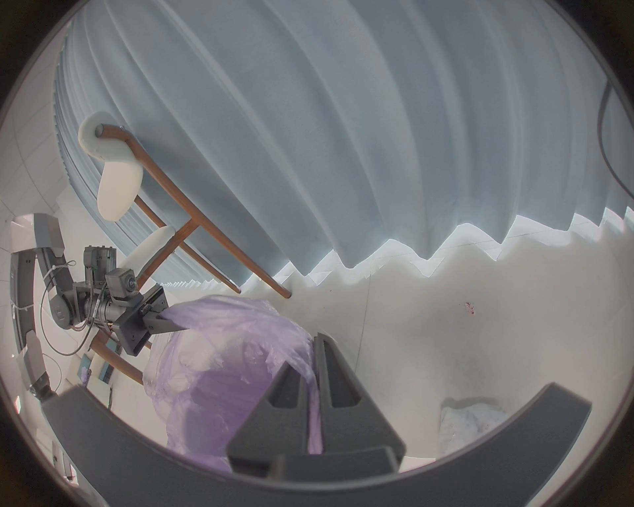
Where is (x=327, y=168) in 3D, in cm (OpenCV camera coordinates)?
(2.3, -18.0, 33.7)

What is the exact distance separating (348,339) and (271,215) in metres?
0.391

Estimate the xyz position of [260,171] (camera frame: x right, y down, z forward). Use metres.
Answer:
(-0.144, -0.212, 0.397)

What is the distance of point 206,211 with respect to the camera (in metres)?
0.520

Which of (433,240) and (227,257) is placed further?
(227,257)

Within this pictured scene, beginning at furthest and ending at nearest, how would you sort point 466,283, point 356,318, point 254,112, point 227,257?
point 227,257
point 356,318
point 466,283
point 254,112

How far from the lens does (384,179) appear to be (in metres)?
0.335

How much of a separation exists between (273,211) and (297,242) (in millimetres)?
124

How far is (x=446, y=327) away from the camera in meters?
0.277

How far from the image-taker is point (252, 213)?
455mm

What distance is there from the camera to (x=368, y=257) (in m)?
0.530

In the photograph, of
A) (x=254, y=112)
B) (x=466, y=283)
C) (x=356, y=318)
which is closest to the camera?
(x=254, y=112)

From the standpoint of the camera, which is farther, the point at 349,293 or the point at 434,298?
the point at 349,293

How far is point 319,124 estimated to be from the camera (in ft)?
0.906

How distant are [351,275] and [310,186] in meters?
0.296

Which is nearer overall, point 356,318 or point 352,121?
point 352,121

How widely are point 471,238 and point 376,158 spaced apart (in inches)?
13.24

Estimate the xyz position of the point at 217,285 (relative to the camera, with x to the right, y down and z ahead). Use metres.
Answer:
(-0.603, 0.193, 0.941)

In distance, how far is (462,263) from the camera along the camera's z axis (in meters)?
0.335

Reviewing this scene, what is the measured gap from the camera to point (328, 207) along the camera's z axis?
384 millimetres

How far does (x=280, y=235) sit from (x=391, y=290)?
0.356 meters

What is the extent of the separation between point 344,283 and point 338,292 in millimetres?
36

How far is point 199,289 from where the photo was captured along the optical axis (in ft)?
3.626
